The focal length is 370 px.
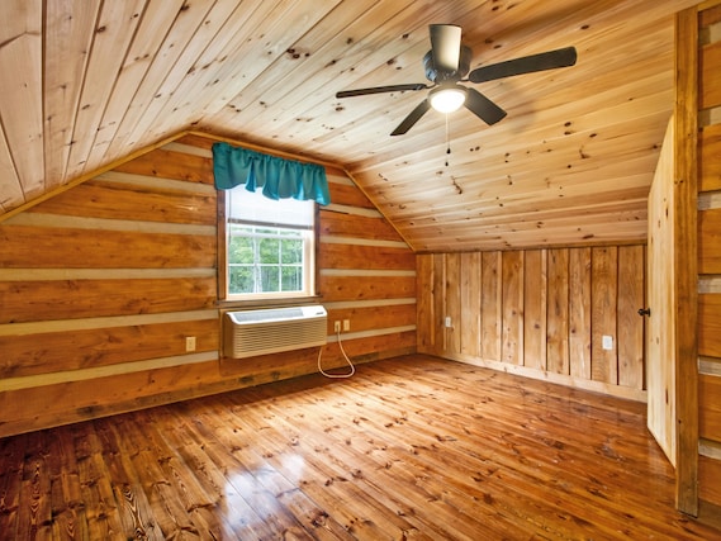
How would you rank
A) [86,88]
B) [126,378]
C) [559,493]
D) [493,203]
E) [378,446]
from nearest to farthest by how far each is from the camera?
1. [86,88]
2. [559,493]
3. [378,446]
4. [126,378]
5. [493,203]

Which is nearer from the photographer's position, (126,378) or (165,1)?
(165,1)

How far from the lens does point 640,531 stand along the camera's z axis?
153 cm

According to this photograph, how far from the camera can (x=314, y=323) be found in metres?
3.69

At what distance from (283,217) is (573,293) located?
2.96 m

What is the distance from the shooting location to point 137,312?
2.87 metres

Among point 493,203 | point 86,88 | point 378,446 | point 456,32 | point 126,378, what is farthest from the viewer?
point 493,203

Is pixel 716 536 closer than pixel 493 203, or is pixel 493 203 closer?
pixel 716 536

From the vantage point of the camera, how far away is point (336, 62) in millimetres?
2029

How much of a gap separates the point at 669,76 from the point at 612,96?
0.27 m

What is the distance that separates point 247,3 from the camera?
1.22 meters

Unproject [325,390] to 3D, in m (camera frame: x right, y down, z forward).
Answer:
(-0.33, 1.11, 3.38)

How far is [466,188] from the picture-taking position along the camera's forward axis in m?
3.44

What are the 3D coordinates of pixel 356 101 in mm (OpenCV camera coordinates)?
(-25, -1149, 2491)

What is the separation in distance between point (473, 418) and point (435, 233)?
225 cm

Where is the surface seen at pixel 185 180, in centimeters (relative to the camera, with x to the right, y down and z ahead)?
(-148, -76, 312)

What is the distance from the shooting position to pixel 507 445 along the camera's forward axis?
7.53 ft

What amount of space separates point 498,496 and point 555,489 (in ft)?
1.01

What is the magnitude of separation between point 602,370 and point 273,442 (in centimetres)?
295

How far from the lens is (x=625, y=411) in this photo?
286 centimetres

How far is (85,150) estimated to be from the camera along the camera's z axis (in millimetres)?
1962

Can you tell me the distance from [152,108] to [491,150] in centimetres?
235

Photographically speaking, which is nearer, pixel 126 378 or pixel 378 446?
pixel 378 446
